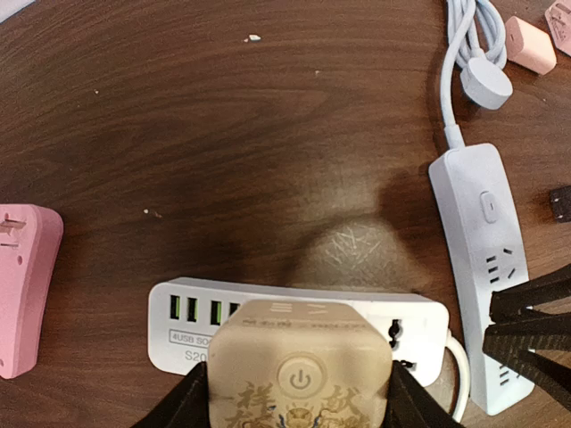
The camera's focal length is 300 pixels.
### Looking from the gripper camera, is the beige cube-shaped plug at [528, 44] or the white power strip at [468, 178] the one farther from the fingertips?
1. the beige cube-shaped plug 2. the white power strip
1

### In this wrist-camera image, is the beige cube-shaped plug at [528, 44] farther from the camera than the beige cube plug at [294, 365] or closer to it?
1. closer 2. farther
2

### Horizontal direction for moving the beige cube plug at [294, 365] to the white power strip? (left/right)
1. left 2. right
2

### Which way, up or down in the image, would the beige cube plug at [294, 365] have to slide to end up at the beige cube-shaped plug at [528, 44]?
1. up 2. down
1

